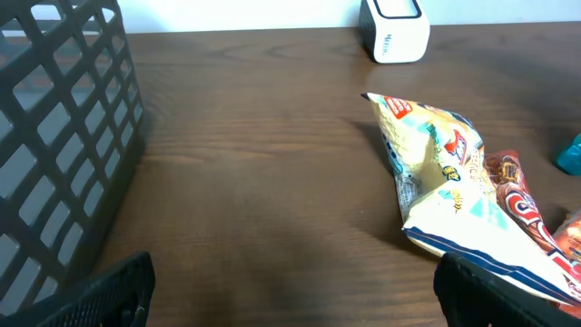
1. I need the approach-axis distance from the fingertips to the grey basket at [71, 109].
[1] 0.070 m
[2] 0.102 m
[2]
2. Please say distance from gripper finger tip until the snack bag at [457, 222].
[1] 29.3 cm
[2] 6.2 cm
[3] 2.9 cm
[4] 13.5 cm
[4]
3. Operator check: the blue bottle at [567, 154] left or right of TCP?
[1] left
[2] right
[2]
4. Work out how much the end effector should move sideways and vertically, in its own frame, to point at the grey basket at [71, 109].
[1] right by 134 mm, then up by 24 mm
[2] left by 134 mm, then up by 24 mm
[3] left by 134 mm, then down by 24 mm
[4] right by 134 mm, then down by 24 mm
[2]
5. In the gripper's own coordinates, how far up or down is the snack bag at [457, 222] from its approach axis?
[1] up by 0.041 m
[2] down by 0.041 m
[2]
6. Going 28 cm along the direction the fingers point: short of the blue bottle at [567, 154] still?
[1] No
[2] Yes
[1]
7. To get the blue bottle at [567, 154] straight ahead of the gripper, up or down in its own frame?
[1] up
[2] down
[2]
